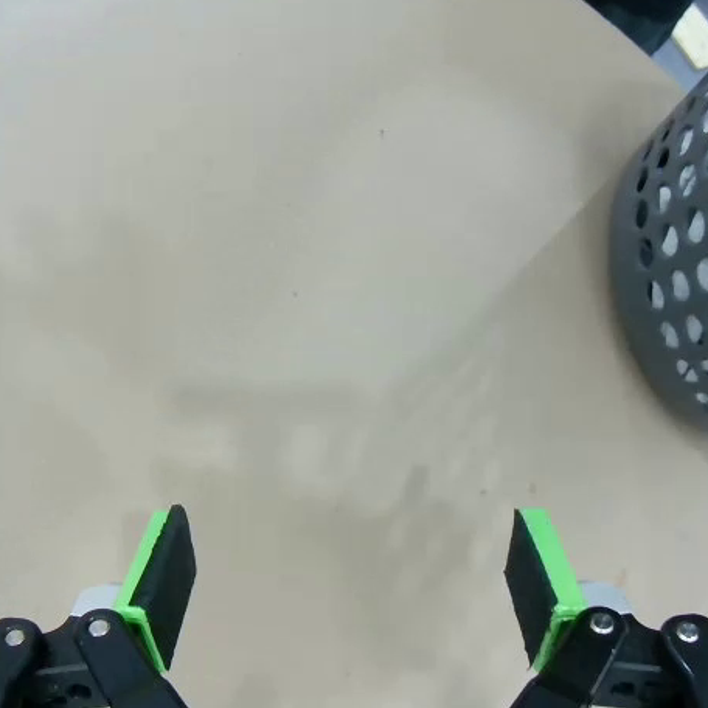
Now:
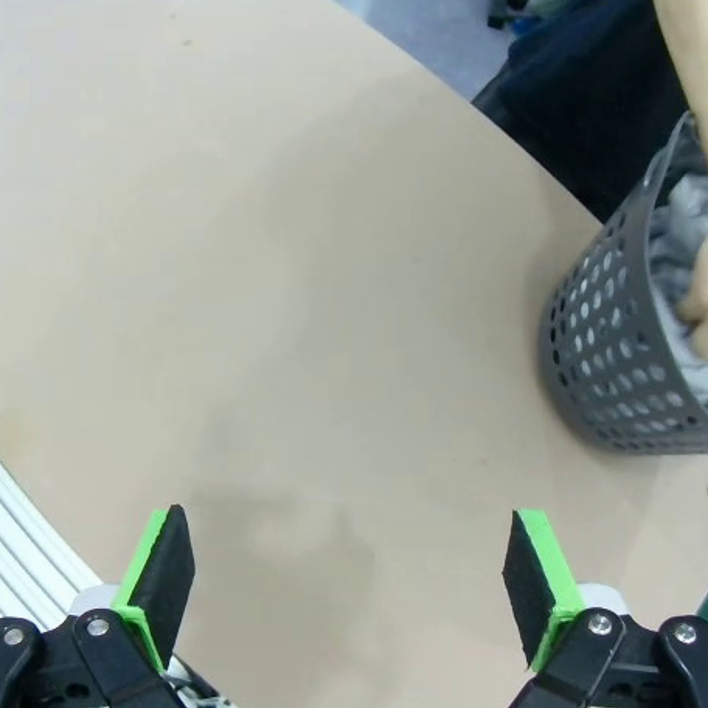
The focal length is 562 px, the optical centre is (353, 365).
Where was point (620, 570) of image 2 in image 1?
out of view
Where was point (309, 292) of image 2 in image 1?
[187, 205]
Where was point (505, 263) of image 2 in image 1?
[538, 128]
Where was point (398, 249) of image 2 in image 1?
[348, 112]
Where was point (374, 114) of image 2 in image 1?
out of view
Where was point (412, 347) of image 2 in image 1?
[386, 286]
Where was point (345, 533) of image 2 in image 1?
[289, 640]
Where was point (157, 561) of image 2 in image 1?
on the gripper
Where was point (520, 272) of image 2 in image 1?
[565, 143]
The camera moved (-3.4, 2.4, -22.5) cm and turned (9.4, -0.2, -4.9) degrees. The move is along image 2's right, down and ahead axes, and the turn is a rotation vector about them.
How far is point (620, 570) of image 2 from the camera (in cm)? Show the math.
Same point in image 1: out of view, so can't triangulate
Estimated depth: about 46.9 cm
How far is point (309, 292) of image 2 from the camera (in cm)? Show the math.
Same point in image 1: (187, 205)
Lens distortion: too large to triangulate
Estimated depth: about 48.1 cm
